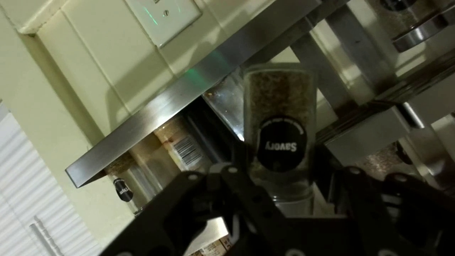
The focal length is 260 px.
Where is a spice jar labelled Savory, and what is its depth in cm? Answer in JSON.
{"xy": [280, 87], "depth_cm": 13.6}
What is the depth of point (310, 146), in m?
0.144
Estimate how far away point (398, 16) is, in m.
0.231
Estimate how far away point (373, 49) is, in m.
0.274
